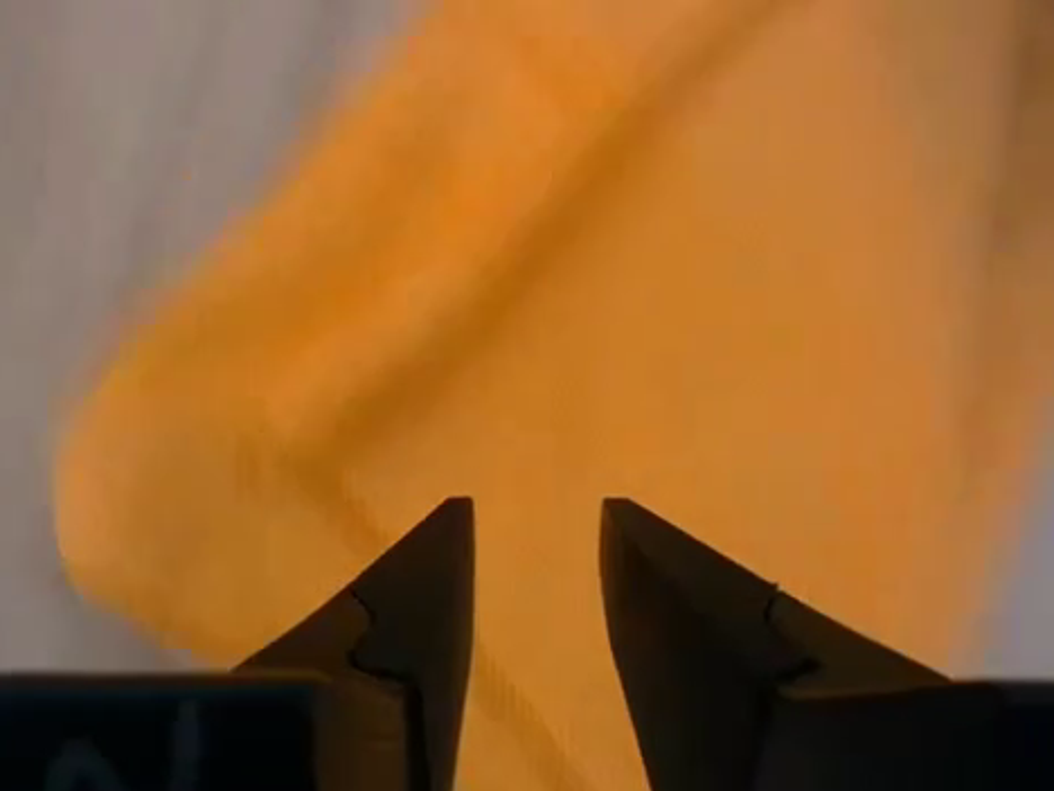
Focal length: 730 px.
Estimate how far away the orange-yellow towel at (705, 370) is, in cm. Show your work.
Physical size ≈ 19.2 cm
Opposite edges: (310, 153), (1005, 535)
Size in the image = √((1005 − 310)² + (535 − 153)²) = 793 px
Depth = focal length × physical size / size in the image = 730 × 19.2 / 793 = 17.7 cm
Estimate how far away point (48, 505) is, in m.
0.143
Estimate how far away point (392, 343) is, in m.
0.152
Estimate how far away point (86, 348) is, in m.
0.148
